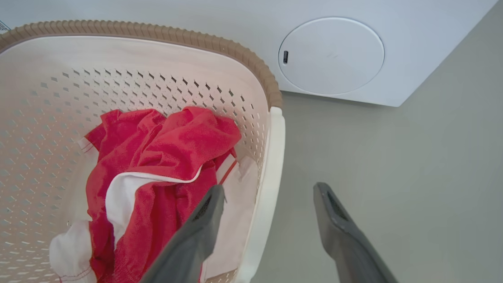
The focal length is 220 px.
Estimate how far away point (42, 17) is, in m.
0.238
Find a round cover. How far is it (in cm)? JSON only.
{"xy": [333, 58], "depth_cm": 22.5}
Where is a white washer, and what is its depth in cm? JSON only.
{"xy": [405, 16], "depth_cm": 16.8}
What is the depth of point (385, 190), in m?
0.264
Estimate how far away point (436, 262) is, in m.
0.237
